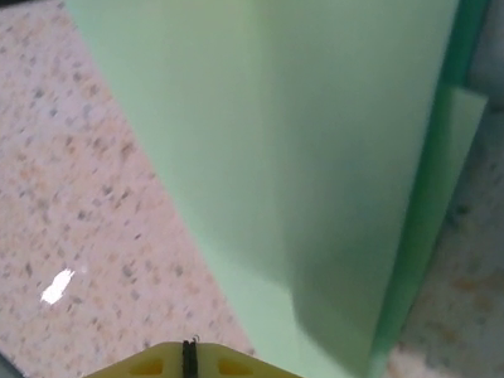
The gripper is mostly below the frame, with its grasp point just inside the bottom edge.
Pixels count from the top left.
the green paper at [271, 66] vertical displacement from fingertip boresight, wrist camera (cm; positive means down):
-5.0
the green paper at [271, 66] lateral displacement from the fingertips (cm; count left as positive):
-1.6
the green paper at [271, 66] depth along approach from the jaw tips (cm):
3.0
